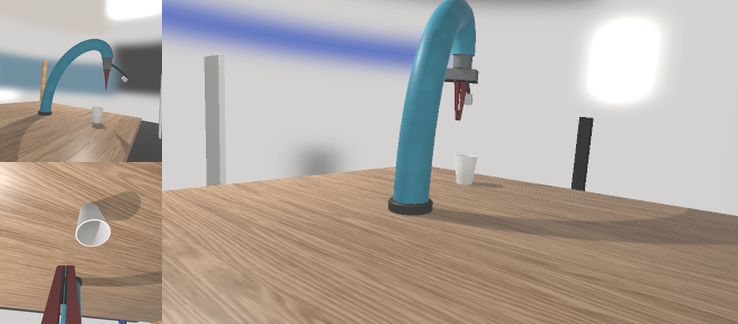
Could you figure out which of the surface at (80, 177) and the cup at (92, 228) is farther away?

cup at (92, 228)

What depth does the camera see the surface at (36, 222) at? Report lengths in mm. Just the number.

297

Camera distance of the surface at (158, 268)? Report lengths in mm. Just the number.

462

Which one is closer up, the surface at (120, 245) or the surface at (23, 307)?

surface at (120, 245)

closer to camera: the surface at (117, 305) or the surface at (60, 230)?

surface at (60, 230)

